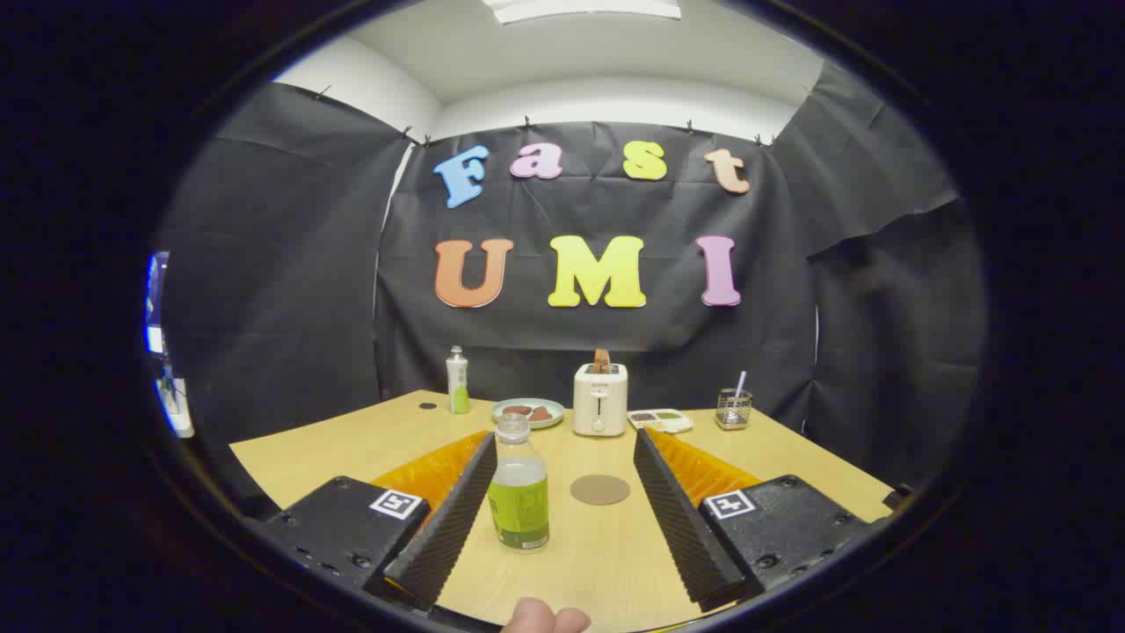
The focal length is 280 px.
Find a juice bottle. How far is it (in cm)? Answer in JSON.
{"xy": [519, 492], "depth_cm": 18.9}
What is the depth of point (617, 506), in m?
0.296
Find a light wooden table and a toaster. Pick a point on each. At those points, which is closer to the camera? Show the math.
Light wooden table: pixel (369, 448), depth ≈ 37.7 cm
Toaster: pixel (599, 400), depth ≈ 58.1 cm
Depths: 37.7 < 58.1
Closer to the camera: light wooden table
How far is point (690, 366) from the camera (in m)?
0.891
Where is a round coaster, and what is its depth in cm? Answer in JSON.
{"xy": [600, 490], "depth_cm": 34.3}
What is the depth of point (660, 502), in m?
0.091
